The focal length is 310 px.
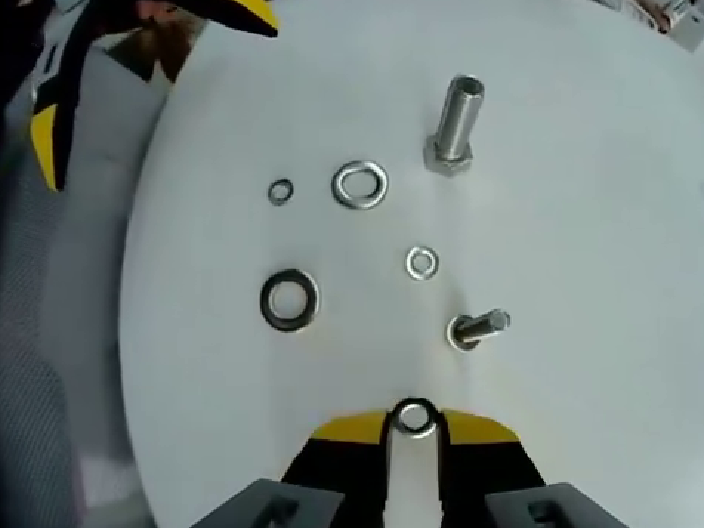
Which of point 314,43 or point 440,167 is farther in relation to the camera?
point 314,43

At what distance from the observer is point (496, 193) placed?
184mm

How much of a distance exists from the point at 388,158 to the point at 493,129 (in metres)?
0.084

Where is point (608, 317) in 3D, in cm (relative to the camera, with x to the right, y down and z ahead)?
(16.4, 3.4, 15.1)

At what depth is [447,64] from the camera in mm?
226

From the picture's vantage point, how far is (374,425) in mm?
93

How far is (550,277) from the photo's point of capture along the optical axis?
0.538 ft

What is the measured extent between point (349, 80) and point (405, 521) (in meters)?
0.311

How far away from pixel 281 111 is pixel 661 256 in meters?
0.326

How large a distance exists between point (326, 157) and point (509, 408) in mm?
193

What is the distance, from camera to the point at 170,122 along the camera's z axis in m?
0.239

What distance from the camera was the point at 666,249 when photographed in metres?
0.158

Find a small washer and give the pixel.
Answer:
[416,419]

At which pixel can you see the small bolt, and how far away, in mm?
(479, 329), 117 mm

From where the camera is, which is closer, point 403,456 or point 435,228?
point 403,456

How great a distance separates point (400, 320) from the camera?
0.547ft

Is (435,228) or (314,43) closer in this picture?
(435,228)

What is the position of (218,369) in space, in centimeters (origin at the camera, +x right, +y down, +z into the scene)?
(-8.2, 6.1, 16.9)

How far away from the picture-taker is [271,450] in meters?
0.152
